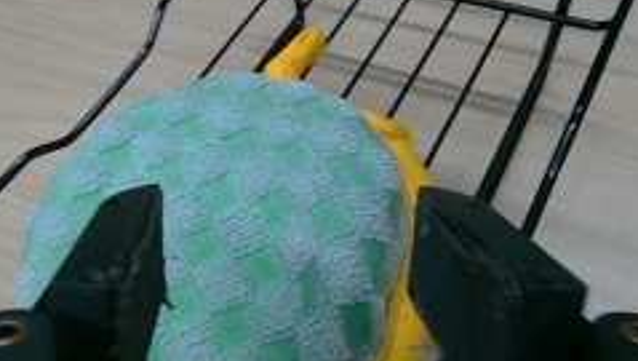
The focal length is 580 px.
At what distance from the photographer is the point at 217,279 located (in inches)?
5.12

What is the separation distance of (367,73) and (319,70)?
2.1 cm

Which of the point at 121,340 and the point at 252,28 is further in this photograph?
the point at 252,28

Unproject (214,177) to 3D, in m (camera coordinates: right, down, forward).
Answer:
(-0.027, -0.001, 0.147)

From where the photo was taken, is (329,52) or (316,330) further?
(329,52)

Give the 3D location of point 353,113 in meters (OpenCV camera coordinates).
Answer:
(0.009, -0.018, 0.160)

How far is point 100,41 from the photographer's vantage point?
0.287m

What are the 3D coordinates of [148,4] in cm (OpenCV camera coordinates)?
(-9.0, -9.3, 29.8)

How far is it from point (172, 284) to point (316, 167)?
45 millimetres

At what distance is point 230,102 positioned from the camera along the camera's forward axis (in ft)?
0.535

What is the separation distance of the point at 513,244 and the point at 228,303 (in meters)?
0.067

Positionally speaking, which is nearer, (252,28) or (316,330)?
(316,330)

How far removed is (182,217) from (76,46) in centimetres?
18.9

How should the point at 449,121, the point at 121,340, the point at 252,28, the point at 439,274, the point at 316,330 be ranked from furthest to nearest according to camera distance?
the point at 252,28
the point at 449,121
the point at 316,330
the point at 439,274
the point at 121,340

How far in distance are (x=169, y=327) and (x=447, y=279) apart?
0.067 metres

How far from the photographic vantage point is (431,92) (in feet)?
0.798

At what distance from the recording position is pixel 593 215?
8.09 inches

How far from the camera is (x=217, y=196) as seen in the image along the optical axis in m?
0.143

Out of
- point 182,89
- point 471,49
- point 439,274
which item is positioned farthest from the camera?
point 471,49

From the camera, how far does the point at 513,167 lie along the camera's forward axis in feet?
0.720

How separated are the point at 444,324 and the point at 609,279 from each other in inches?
5.00

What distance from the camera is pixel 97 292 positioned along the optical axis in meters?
0.066

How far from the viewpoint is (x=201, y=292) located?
0.129 metres
